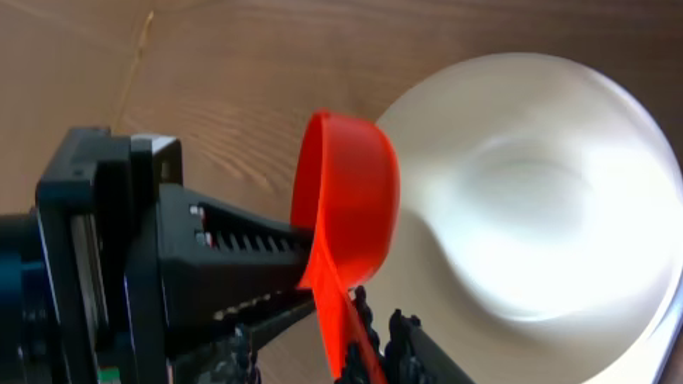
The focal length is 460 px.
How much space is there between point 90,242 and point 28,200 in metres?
0.819

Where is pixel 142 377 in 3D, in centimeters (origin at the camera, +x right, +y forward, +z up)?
(-5.6, 12.4, -5.3)

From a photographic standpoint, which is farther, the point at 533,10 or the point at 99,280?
the point at 533,10

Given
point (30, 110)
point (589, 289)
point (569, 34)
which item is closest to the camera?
point (589, 289)

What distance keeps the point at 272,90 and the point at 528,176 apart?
330 mm

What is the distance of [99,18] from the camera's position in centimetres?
76.1

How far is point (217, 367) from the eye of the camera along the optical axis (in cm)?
8.0

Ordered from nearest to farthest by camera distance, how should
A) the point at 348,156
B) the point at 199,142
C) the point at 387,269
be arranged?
the point at 348,156
the point at 387,269
the point at 199,142

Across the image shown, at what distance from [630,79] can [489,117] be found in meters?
0.096

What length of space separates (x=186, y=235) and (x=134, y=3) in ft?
2.635

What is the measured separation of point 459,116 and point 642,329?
0.140m

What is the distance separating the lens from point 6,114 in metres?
0.708

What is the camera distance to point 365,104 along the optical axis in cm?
42.4

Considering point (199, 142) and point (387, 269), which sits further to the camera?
point (199, 142)

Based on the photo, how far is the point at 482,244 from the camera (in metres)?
0.287

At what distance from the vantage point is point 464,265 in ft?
0.953

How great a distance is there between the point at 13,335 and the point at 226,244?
68 millimetres

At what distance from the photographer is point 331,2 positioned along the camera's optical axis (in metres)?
0.484

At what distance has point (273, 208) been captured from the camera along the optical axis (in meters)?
0.480

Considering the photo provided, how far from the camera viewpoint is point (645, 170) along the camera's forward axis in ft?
0.607

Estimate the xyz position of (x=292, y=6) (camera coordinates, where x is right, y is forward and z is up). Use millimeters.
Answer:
(-58, 533, 217)

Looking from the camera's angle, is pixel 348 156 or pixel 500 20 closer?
pixel 348 156

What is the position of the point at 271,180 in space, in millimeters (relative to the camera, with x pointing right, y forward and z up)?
(-77, 491, 12)
